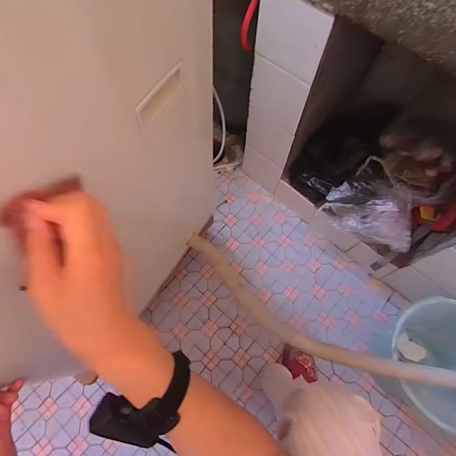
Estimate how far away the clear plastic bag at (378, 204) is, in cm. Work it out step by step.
Edges: (318, 208), (411, 245)
Actual size ≈ 26.9 cm
Size in pixels = √((411 - 318)² + (245 - 208)²) = 100 px
Focal length ≈ 290 px
Depth = focal length · actual size / size in pixels = 290 · 26.9 / 100 = 78.0 cm
